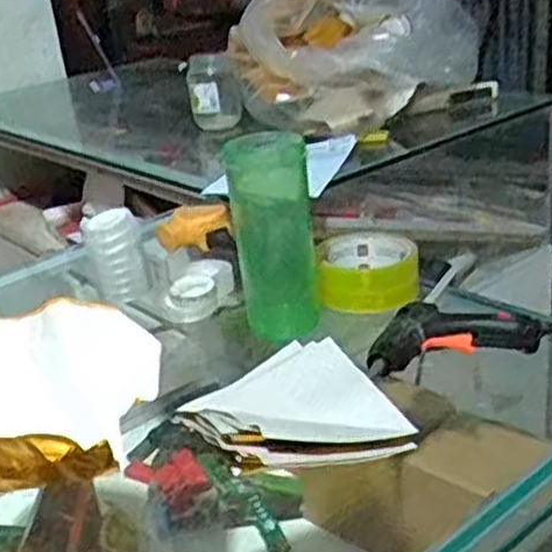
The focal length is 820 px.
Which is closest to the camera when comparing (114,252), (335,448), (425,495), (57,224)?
(335,448)

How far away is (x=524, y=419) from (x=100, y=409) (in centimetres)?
112.4

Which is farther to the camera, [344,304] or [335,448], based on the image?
[344,304]

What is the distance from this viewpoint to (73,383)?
56.3cm

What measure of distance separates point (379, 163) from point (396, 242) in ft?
1.314

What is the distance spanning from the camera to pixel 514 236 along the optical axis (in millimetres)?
1306

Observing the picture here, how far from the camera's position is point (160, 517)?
0.798 meters

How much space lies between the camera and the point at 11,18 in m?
1.728

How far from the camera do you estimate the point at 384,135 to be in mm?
1130

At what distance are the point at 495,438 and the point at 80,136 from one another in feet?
4.769

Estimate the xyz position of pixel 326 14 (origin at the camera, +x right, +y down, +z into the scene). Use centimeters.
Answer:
(7.9, -41.0, 131.2)

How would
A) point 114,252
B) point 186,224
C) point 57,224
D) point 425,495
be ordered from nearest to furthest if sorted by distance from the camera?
point 425,495 < point 114,252 < point 186,224 < point 57,224

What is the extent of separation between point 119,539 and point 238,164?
37.2 cm

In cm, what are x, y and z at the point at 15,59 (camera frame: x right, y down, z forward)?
(-56.0, -46.5, 176.4)

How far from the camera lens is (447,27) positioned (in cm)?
113.6

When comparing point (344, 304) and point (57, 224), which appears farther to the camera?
point (57, 224)

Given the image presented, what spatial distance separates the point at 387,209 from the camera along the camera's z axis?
115.1 centimetres

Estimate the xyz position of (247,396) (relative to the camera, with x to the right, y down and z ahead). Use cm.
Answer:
(-1.9, 8.0, 54.5)

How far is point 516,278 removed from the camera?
134.5 centimetres

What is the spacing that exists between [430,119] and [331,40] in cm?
22.8

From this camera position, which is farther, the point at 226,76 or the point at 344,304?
the point at 226,76

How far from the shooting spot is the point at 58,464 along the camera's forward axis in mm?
466

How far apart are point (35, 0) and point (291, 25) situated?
75.0 centimetres
